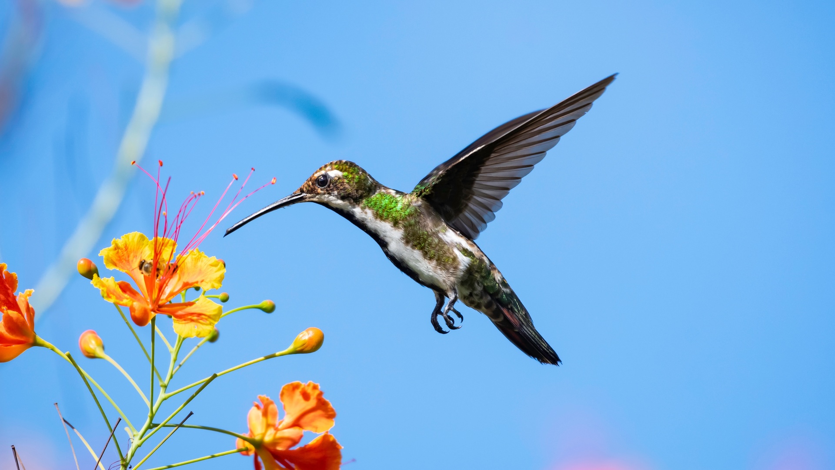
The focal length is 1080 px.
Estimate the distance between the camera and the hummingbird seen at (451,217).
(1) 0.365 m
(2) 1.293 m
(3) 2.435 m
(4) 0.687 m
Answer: 1
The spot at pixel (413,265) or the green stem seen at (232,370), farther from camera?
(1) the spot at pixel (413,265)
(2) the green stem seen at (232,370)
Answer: 1
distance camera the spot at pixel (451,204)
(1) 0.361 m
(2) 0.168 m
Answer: 1
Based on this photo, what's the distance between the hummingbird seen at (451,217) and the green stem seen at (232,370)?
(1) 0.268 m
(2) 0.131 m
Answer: 2
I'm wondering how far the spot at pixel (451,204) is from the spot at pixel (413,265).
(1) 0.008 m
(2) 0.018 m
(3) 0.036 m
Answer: 3
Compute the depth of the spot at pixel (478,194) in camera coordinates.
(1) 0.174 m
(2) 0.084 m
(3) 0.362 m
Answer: 3
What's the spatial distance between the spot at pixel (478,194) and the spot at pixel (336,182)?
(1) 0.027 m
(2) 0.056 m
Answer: 2
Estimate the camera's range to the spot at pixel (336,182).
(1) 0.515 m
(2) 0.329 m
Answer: 2
